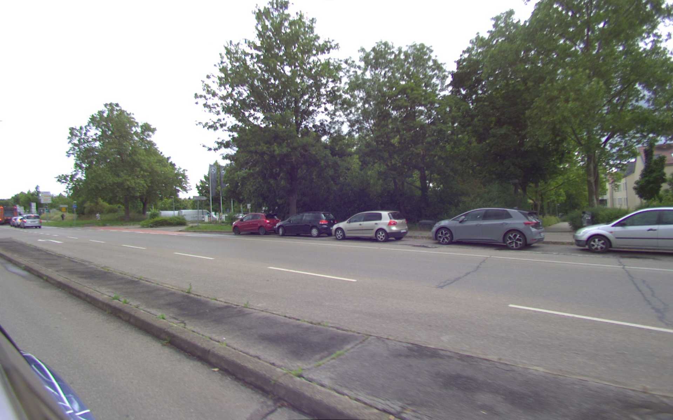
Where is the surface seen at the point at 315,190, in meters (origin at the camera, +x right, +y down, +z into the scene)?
(-1.48, -1.77, 34.17)

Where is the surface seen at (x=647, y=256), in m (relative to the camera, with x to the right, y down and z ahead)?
(9.69, 1.41, 10.72)

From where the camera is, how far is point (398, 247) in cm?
1500

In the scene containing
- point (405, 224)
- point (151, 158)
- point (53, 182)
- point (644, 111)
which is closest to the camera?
point (405, 224)

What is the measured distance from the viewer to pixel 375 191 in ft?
114

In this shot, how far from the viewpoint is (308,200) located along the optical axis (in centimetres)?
3810

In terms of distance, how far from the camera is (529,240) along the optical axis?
1266 centimetres

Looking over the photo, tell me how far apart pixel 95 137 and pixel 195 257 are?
4939 cm

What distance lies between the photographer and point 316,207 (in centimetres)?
3411

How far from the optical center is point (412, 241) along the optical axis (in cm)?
1805

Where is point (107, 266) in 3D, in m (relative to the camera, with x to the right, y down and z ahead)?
(-7.00, 1.77, 10.95)

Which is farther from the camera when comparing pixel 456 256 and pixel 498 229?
pixel 498 229

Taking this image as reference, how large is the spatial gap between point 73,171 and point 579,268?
5978 cm

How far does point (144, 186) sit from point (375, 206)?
34.9m

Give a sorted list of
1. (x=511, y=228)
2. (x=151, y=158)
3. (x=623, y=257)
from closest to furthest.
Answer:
(x=623, y=257), (x=511, y=228), (x=151, y=158)

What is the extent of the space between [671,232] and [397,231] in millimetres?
9240

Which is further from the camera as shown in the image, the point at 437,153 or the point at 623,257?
the point at 437,153

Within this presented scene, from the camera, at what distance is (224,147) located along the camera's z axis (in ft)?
71.6

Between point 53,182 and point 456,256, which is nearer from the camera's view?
point 456,256

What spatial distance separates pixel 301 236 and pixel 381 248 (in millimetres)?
7385

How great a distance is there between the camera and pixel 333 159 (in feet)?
75.0

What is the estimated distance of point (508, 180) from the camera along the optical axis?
93.3ft

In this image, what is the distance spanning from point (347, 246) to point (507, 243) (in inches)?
257
